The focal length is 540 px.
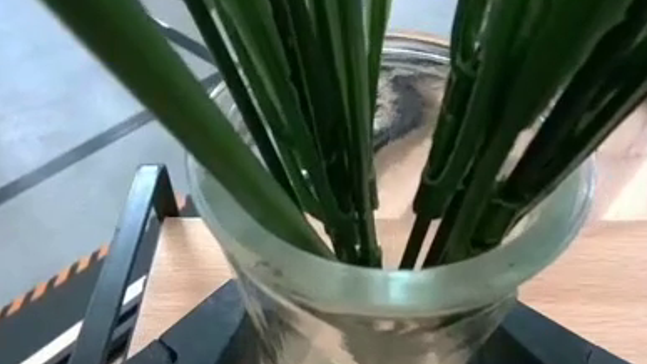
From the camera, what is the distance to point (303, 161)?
74 mm

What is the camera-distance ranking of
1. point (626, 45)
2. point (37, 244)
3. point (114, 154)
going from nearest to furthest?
point (626, 45)
point (37, 244)
point (114, 154)

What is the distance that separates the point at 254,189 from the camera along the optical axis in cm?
6.6

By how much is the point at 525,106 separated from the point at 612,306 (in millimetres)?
188

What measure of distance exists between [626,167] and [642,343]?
33.9 cm

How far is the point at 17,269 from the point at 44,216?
207 mm

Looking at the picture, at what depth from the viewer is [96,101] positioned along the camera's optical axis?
2082mm

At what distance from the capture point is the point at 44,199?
1.692 m

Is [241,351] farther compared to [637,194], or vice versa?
[637,194]

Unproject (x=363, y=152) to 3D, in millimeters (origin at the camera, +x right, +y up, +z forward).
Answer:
(5, 4, 75)

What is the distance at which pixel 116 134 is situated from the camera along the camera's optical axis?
1926 mm

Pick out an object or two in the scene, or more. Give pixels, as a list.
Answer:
- clear glass vase [390,306]

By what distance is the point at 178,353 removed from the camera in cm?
7.0

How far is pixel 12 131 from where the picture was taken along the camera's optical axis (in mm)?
1947

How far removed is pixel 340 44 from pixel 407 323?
0.115 ft

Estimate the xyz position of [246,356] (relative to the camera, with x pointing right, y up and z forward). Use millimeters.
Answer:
(-12, -28, 86)

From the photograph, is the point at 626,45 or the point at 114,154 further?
the point at 114,154

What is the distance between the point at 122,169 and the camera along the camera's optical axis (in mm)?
1790
